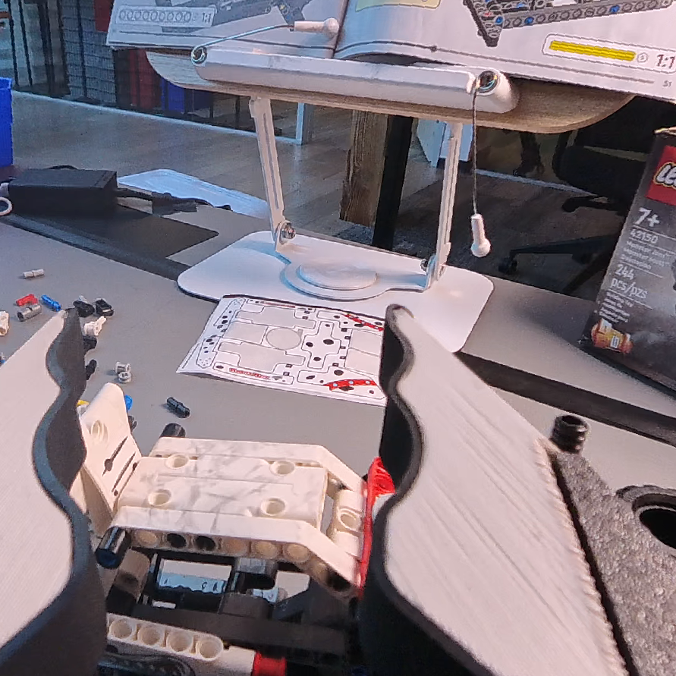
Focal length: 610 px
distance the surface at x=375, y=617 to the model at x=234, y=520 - 3 inches
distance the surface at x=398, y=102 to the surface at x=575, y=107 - 4 inches
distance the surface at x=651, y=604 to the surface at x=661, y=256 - 14 inches
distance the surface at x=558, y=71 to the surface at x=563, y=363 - 7 inches
